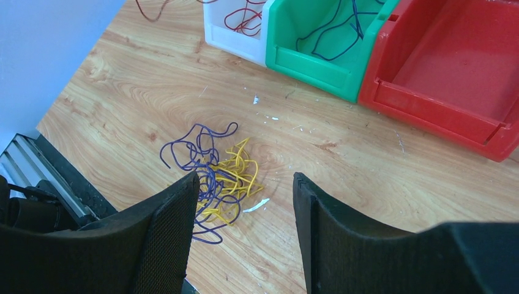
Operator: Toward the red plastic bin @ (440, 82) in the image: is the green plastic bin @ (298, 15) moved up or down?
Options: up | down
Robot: down
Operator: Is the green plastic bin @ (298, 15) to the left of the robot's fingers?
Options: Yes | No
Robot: No
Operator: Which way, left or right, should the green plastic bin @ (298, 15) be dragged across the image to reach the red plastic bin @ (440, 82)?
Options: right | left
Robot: right
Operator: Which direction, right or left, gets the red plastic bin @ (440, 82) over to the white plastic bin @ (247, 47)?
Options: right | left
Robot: left
